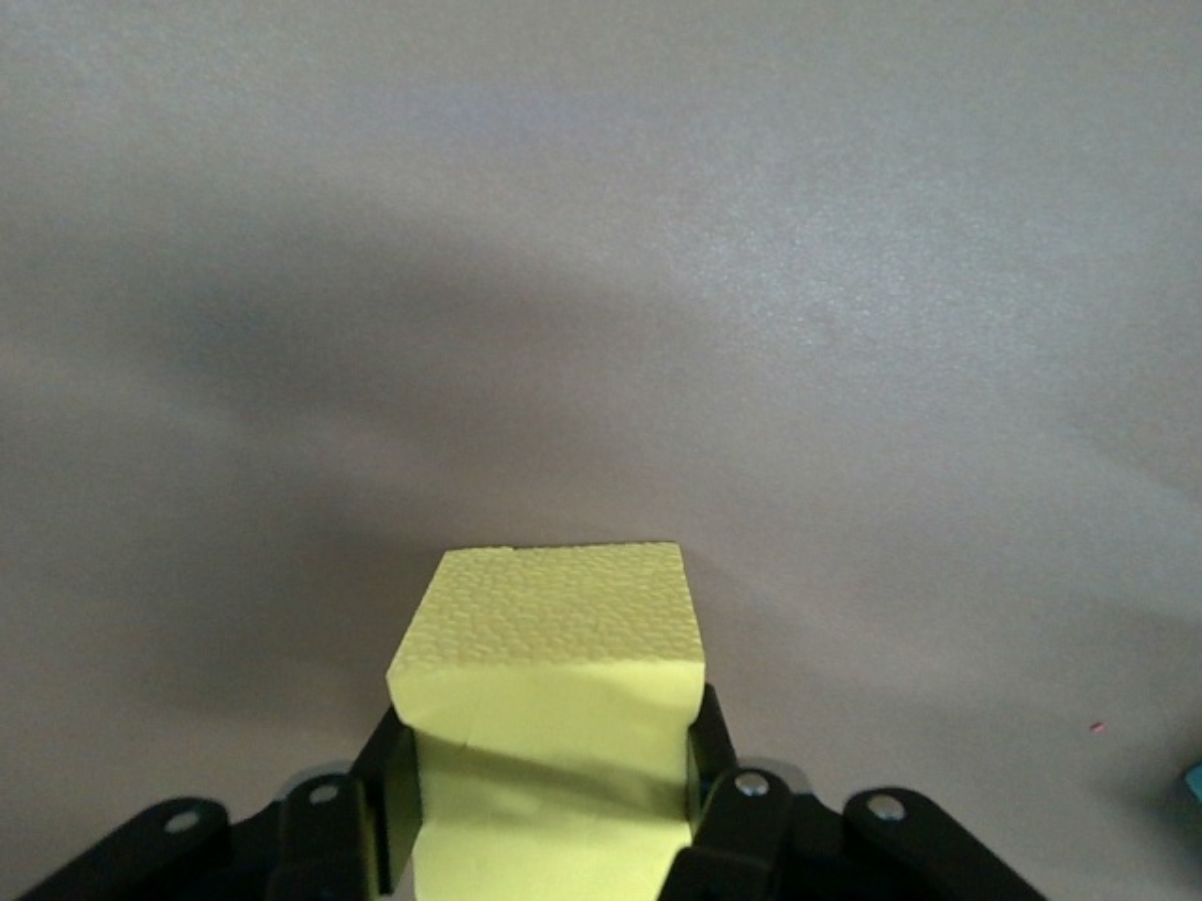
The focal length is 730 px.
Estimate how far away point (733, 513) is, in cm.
18.6
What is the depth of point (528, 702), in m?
0.129
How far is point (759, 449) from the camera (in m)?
0.182
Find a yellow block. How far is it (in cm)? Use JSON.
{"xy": [549, 667], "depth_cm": 12.8}
